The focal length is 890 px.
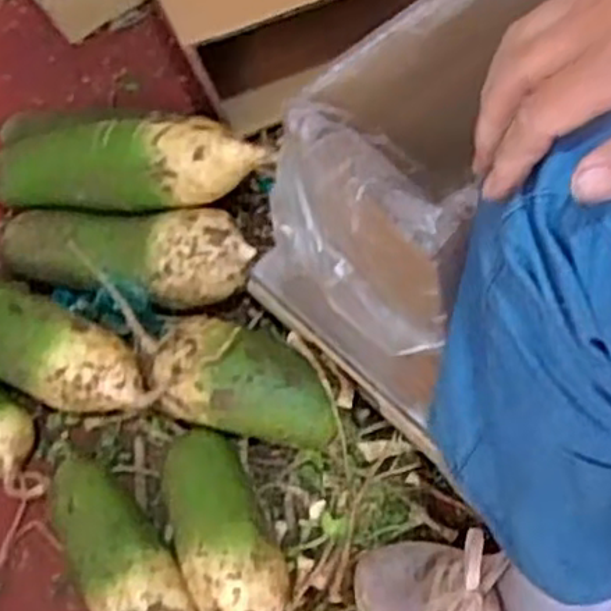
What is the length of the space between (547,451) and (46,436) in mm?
521

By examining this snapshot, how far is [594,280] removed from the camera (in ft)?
1.11

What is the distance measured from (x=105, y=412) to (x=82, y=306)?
10.7cm

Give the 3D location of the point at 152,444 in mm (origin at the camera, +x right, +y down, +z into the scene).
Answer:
(-128, 118, 789)

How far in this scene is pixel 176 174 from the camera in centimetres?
78.3

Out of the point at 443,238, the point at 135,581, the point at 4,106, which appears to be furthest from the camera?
the point at 4,106

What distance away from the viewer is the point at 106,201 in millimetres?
828

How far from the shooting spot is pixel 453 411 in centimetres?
53.1

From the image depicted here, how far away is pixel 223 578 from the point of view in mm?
663

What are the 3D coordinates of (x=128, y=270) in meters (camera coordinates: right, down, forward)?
(-0.149, -0.031, 0.787)

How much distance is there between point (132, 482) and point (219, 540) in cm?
14.9

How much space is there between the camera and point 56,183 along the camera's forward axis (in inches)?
32.56

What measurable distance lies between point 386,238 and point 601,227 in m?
0.16

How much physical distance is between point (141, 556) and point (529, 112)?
498 millimetres

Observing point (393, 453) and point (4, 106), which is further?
point (4, 106)

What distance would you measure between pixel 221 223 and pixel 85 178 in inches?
5.25

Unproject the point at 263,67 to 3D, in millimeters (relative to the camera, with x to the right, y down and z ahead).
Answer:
(-41, -240, 902)

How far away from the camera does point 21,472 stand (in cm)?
77.7

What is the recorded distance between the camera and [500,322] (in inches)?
15.92

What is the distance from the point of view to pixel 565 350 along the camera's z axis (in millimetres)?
369

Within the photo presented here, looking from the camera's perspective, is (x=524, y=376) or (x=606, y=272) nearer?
(x=606, y=272)

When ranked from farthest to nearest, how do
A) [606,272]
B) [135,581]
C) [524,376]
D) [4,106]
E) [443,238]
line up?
[4,106] > [135,581] > [443,238] > [524,376] > [606,272]

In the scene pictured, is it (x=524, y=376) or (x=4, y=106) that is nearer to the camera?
(x=524, y=376)
